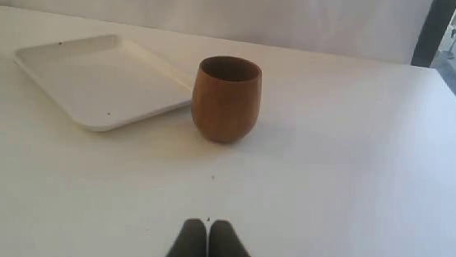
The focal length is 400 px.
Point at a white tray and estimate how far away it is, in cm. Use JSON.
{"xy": [106, 80], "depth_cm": 54.0}
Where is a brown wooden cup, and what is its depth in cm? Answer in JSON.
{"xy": [226, 90], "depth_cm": 39.6}
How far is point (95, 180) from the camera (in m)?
0.376
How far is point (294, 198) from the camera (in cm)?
38.1
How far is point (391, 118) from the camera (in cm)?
53.0
